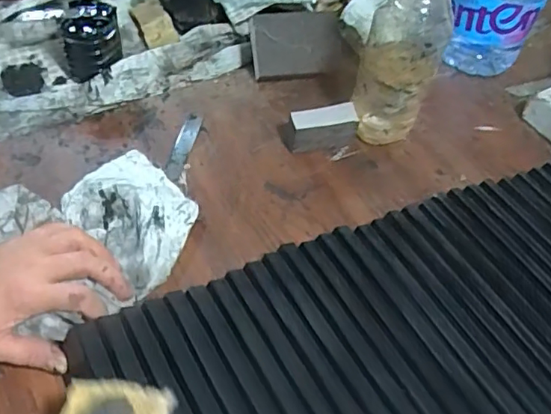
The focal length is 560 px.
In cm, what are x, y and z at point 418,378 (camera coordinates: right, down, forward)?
(10.6, 12.7, 42.0)

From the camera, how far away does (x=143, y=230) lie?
1.610 feet

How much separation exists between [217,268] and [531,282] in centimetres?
26.6

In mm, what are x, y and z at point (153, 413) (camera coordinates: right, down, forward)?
(-69, 117, 318)

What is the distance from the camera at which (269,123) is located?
606 millimetres

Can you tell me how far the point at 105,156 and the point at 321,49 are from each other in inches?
10.37

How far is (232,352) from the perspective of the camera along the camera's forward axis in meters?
0.424

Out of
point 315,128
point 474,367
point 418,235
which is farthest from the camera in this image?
point 315,128

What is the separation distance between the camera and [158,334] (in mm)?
423

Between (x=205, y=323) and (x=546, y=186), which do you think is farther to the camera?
(x=546, y=186)

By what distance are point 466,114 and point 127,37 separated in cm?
41.8

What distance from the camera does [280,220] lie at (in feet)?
1.776

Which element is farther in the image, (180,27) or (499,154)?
(180,27)

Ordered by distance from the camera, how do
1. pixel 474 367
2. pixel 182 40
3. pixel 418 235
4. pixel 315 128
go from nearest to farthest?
1. pixel 474 367
2. pixel 418 235
3. pixel 315 128
4. pixel 182 40

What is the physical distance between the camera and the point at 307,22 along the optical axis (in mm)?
616

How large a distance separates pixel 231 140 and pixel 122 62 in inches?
6.07

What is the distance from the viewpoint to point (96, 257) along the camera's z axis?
1.458 ft

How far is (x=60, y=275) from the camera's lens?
43.3cm

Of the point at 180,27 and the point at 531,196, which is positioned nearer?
the point at 531,196

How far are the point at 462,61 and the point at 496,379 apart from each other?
1.279 feet

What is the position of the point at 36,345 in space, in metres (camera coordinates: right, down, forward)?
(-0.179, 0.103, 0.417)

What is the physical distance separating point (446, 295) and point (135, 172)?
0.309m

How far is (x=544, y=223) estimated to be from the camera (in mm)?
503
